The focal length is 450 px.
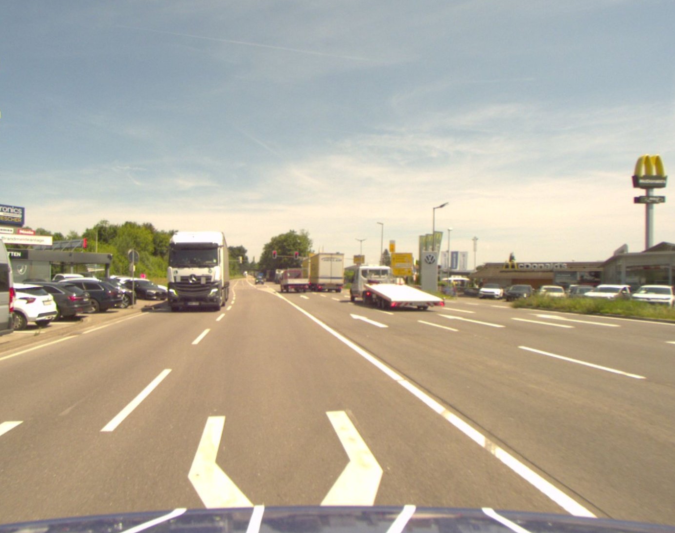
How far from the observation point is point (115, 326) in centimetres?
1456

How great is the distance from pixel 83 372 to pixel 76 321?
991 centimetres

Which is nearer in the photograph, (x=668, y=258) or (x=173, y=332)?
(x=173, y=332)

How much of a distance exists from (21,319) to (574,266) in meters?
54.8

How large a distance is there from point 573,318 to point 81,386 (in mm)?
16932

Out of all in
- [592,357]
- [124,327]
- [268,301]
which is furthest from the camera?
[268,301]

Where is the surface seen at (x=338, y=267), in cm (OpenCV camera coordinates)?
(-44, 16, 4604)

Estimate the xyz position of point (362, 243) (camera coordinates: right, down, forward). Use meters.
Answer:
(3.27, -3.76, 79.61)

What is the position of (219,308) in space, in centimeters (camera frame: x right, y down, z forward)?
(-587, 202, 2076)

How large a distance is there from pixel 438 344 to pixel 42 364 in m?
8.62

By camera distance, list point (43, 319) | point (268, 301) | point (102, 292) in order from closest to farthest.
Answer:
1. point (43, 319)
2. point (102, 292)
3. point (268, 301)

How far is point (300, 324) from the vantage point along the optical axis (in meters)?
14.8

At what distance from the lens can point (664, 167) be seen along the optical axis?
48.2 m

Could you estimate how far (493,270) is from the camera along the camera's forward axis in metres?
57.1

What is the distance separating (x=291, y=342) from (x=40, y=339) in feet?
22.3

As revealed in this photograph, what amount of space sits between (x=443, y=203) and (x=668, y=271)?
1655 centimetres

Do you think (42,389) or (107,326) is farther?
(107,326)

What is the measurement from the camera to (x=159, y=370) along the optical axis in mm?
7687

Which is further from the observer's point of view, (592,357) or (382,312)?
(382,312)

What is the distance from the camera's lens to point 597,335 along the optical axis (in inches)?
524

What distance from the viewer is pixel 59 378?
6.84 meters

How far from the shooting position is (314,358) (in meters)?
8.89

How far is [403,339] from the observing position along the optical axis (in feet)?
38.0
